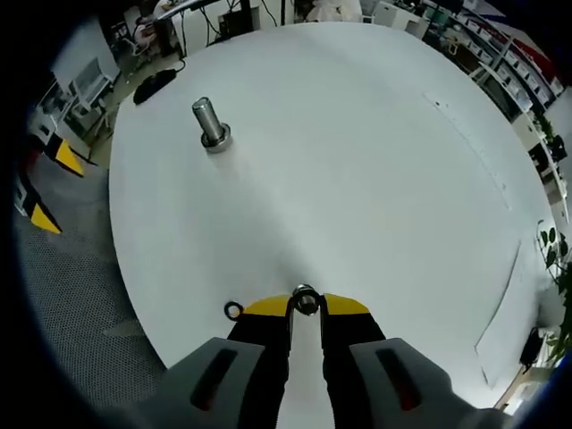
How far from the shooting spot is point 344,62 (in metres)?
0.274

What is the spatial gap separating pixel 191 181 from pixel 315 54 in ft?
1.100

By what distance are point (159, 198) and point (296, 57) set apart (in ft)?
1.106

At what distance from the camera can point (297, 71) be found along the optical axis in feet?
0.826

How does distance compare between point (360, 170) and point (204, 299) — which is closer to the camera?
point (204, 299)

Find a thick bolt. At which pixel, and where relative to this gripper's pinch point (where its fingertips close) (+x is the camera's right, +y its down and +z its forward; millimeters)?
[210, 124], offset (-101, -145, 32)

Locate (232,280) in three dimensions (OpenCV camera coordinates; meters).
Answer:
(-0.060, 0.060, 0.155)

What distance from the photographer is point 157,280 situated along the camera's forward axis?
149 mm

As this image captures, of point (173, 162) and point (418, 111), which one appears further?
point (418, 111)

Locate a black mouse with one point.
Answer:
(155, 84)

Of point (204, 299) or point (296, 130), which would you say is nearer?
point (204, 299)

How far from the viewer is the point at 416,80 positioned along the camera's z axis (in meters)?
0.279

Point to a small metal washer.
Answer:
[305, 300]

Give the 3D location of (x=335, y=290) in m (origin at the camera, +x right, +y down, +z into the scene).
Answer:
(0.032, 0.068, 0.156)

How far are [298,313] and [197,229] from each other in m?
0.125

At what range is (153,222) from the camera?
168 mm

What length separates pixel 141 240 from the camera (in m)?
0.160

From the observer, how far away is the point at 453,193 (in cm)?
19.3

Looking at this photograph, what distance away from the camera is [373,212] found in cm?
17.9

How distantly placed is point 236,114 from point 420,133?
0.863 ft
